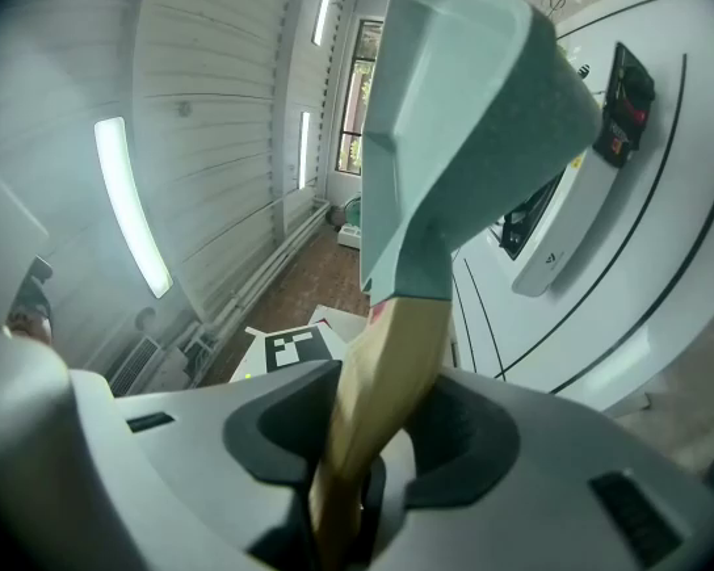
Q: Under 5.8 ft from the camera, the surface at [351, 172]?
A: No
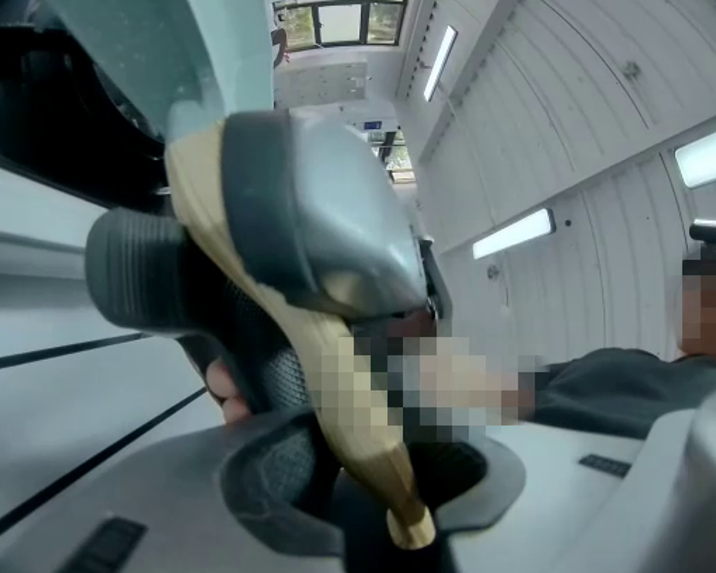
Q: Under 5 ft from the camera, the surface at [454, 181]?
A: No
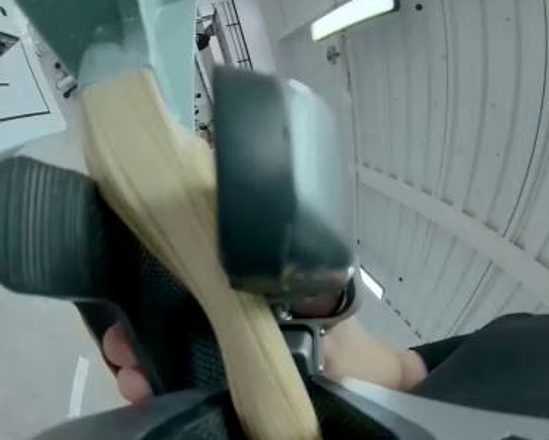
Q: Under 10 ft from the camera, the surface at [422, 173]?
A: Yes
